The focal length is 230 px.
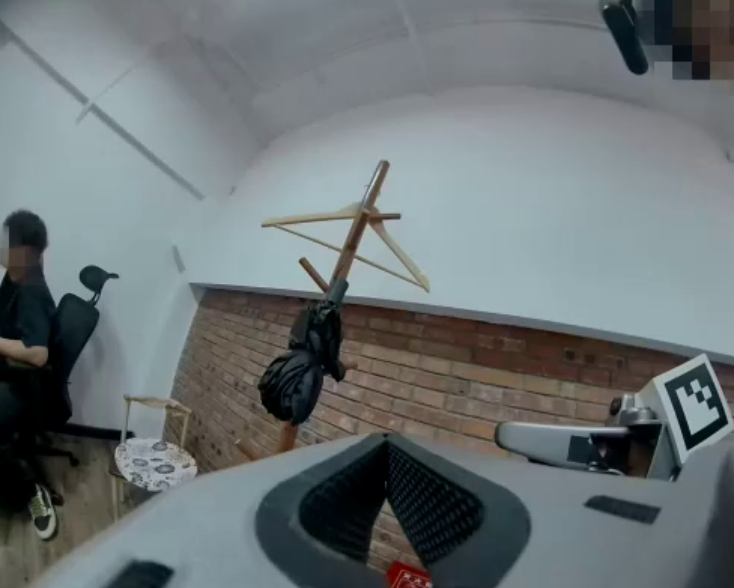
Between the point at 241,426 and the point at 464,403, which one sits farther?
the point at 241,426

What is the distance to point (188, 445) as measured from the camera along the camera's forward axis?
1098 millimetres

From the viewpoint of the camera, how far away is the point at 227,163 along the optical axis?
1880mm

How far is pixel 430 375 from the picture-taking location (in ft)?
2.400

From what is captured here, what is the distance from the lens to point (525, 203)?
2.356 ft

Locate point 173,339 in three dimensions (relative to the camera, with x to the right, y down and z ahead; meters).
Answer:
(-1.544, 0.313, 1.493)

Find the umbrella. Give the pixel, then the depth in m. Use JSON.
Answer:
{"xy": [300, 370], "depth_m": 0.319}

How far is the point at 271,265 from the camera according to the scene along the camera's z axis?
3.726 ft

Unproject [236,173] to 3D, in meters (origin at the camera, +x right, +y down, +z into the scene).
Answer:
(-1.267, -1.197, 1.980)

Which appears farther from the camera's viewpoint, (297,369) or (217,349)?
(217,349)

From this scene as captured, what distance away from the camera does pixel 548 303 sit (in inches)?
21.76

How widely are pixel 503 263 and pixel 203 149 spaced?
7.938 feet

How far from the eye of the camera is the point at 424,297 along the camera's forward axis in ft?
2.369

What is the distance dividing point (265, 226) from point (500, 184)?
2.846 ft

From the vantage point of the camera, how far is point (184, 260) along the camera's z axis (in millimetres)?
1612

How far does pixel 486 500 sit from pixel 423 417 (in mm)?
740

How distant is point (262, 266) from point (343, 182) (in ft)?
2.063

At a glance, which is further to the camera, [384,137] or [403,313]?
[384,137]
